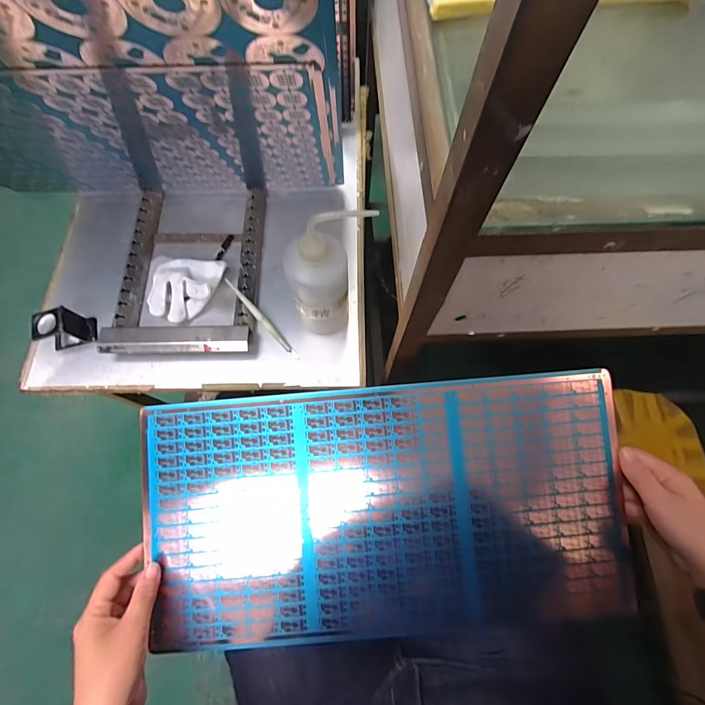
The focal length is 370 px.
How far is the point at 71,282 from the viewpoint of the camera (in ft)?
1.75

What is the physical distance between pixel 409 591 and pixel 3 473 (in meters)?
1.07

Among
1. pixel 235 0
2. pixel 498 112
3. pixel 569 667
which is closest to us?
pixel 498 112

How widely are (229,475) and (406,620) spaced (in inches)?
9.09

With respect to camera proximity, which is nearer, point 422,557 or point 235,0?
point 235,0

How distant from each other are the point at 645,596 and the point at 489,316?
0.33 meters

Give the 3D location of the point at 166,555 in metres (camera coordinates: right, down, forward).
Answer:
(-0.189, 0.207, 0.375)

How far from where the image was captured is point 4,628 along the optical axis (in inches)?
31.99

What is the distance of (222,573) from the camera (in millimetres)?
375

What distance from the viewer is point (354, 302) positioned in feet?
1.78

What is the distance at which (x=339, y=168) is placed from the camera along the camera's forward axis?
51.1 cm

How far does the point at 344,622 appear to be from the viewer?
0.37 m

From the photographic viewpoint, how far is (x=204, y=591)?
0.37 meters

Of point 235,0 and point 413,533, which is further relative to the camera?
point 413,533

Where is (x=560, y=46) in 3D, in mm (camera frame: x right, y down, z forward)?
(75, -111, 134)

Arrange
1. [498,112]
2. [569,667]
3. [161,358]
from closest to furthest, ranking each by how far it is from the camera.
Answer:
[498,112], [569,667], [161,358]

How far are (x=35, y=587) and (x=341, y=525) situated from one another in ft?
2.96

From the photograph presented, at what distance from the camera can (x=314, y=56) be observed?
0.905ft

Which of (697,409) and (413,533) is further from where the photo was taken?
(697,409)

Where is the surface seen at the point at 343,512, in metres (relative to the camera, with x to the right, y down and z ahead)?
(-0.010, 0.164, 0.377)

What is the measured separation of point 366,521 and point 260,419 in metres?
0.15

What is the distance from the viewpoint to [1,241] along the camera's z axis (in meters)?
1.35

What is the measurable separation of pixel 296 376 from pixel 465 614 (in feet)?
1.07
